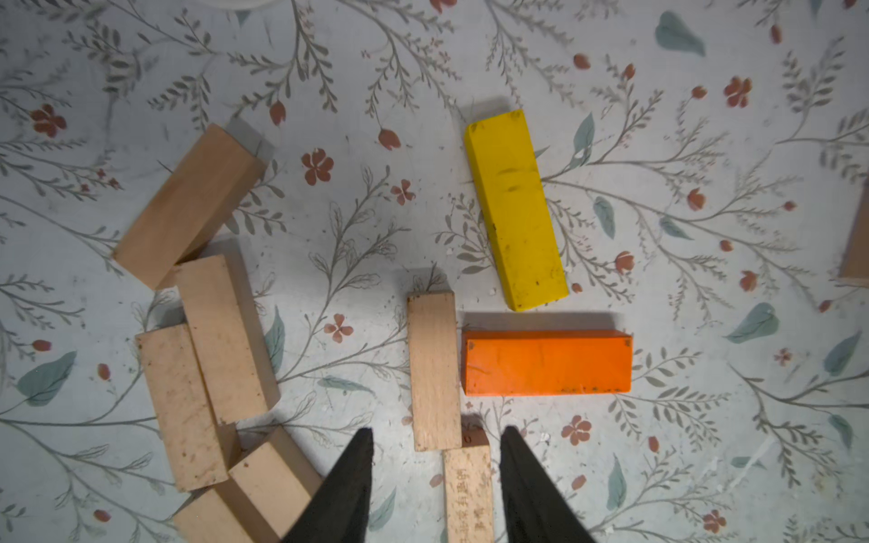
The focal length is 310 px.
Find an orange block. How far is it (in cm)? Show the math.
Location: (514, 363)
Edges: (464, 363), (631, 362)
Span in pixels = √((631 - 464)² + (363 - 362)²) = 167 px
Physical span ≈ 8.8 cm
Distance from the camera = focal length × physical span / span in pixels = 310 × 8.8 / 167 = 16.3 cm
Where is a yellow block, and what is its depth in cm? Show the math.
Location: (499, 148)
Edges: (492, 118), (538, 305)
Span in pixels = √((538 - 492)² + (305 - 118)²) = 193 px
Physical span ≈ 8.8 cm
Distance from the camera = focal length × physical span / span in pixels = 310 × 8.8 / 193 = 14.1 cm
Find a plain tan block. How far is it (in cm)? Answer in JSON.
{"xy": [276, 476], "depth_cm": 14.8}
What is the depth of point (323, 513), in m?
0.064
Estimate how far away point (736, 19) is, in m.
0.166
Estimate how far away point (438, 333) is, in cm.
14.9
